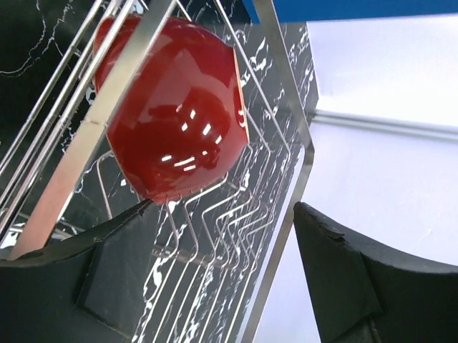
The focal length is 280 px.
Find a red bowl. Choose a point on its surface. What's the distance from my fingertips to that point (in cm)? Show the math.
Where the fingertips would meet: pixel (226, 210), depth ≈ 14.9 cm
Red bowl: pixel (177, 133), depth ≈ 13.3 cm
Forward = object depth − fingertip depth = 13.3 − 14.9 = -1.6 cm
Right of the fingertips ≈ -2.3 cm
Down from the fingertips ≈ -3.8 cm
Distance = √(forward² + right² + down²) = √((-1.6)² + (-2.3)² + (-3.8)²) = 4.7 cm
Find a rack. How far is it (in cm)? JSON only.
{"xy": [234, 224], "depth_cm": 47.8}
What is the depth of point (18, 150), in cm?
17.5
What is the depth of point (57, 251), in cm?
7.9
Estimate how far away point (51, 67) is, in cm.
17.9
